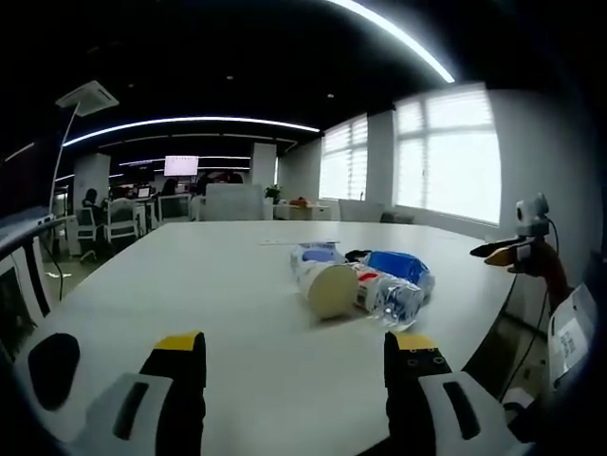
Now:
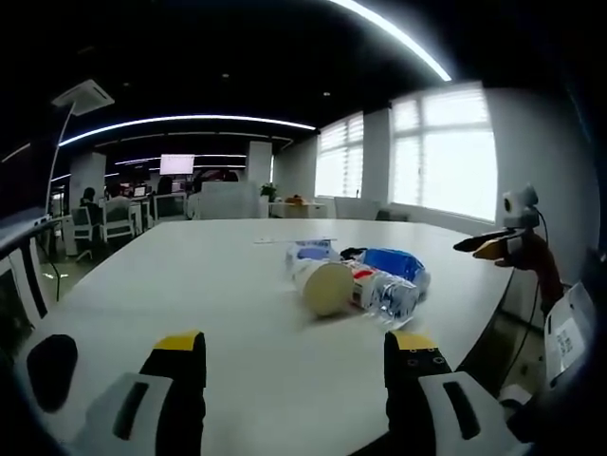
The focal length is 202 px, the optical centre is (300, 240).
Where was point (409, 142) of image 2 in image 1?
[413, 145]
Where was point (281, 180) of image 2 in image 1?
[285, 182]
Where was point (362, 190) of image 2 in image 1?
[367, 192]
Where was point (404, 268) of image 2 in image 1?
[408, 271]
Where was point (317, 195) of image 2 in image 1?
[321, 197]
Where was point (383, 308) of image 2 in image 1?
[387, 310]
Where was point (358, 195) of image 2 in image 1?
[362, 197]
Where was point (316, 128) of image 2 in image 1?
[320, 130]
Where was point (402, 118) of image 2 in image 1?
[406, 120]
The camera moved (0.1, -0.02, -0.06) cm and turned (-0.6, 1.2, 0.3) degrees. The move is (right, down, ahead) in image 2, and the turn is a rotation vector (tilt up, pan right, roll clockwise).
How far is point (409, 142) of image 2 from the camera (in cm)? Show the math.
In image 1: (413, 145)
Lens distortion: too large to triangulate
Estimated depth ≈ 236.6 cm
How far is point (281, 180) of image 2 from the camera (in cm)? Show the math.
In image 1: (285, 182)
Lens distortion: small
Without the rotation = (285, 182) rotated by (0.6, -1.2, -0.3) degrees = (280, 180)
Parallax in x = 280 - 281 = -1 px, too small to triangulate
Estimated depth ≈ 635.0 cm
